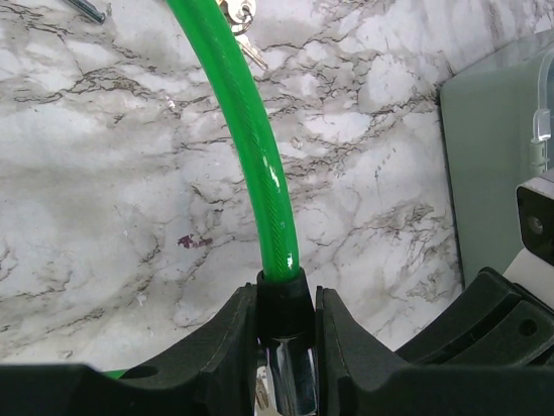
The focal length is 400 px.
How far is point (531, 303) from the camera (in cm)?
18.1
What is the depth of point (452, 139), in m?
0.421
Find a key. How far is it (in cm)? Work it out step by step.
Position in the image: (257, 60)
Edge pixels: (238, 35), (264, 69)
Apparent span = √((264 - 238)² + (69 - 35)²) = 43 px
Physical span ≈ 2.7 cm
Depth = focal length × physical span / apparent span = 400 × 2.7 / 43 = 25.1 cm
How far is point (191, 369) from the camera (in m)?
0.077
